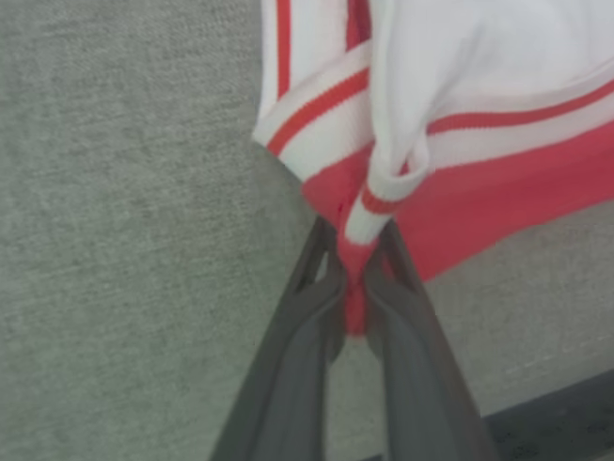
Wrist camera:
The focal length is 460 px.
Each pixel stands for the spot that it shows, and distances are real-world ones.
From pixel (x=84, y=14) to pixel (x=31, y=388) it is 3.4 inches.
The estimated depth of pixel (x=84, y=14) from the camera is 4.2 inches.
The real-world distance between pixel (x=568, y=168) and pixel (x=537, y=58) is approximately 1.2 inches.
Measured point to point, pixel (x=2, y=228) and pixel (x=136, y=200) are 1.1 inches apart.
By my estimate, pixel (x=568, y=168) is 4.4 inches from the camera.
